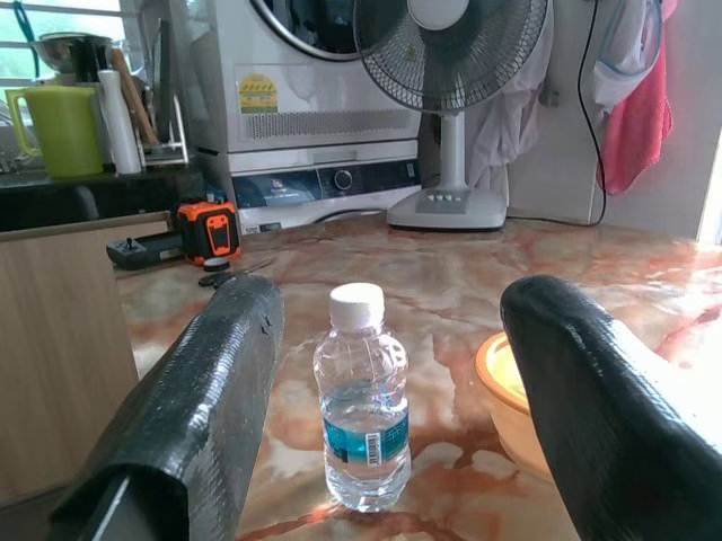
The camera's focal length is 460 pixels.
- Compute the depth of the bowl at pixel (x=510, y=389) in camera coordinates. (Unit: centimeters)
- 27.8 cm
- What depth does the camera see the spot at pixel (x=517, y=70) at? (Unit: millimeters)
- 784 mm
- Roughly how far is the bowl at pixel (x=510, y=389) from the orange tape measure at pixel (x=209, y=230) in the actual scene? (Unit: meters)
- 0.568 m
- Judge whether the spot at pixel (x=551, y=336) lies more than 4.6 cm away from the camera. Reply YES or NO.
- YES
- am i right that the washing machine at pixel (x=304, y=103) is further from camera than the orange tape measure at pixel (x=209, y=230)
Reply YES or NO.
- YES
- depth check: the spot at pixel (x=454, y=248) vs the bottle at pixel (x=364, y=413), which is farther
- the spot at pixel (x=454, y=248)
